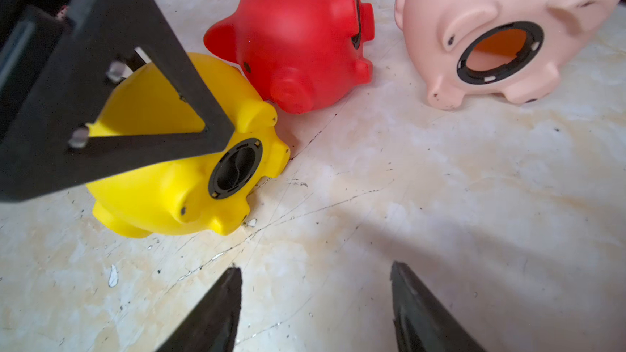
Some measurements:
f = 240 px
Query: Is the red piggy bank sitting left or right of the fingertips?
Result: left
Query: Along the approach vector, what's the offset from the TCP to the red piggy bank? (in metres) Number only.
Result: 0.107
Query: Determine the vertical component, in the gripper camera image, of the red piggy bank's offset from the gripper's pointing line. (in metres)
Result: up: 0.081
